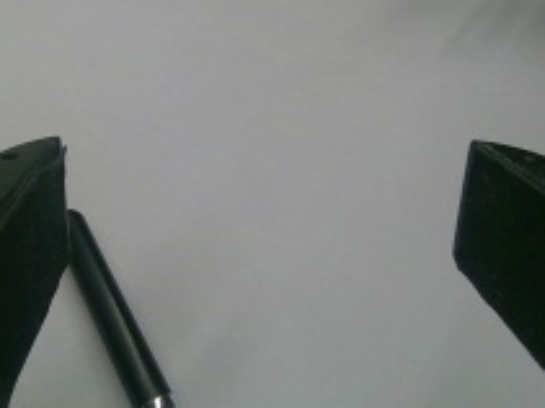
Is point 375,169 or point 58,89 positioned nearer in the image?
point 58,89

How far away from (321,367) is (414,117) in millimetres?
152

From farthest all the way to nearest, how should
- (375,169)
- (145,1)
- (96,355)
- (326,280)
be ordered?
(145,1), (375,169), (326,280), (96,355)

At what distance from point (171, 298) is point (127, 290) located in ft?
0.05

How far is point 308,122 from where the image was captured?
10.78 inches

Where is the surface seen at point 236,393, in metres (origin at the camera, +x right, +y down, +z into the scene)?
(-0.012, 0.060, 0.182)

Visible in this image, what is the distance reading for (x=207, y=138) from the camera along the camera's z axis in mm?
250

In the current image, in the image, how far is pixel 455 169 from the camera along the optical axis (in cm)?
28.0

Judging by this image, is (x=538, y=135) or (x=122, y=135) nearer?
(x=122, y=135)

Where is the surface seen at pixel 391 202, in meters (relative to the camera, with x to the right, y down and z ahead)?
(0.051, -0.001, 0.254)

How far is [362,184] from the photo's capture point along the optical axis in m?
0.26

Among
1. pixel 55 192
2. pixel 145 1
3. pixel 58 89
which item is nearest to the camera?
pixel 55 192

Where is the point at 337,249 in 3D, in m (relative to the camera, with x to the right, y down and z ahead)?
(0.025, 0.018, 0.230)

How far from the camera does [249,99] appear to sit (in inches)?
10.73

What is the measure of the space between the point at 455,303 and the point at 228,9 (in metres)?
0.20

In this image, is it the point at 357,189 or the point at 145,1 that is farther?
the point at 145,1

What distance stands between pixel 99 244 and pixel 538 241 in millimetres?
154

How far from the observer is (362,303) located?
21.8 centimetres

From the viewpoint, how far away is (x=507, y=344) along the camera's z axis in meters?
0.22

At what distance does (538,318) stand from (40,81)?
0.737 ft

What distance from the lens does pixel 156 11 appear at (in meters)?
0.30

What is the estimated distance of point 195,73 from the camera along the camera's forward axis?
10.82 inches

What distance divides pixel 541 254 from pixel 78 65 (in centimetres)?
22.7
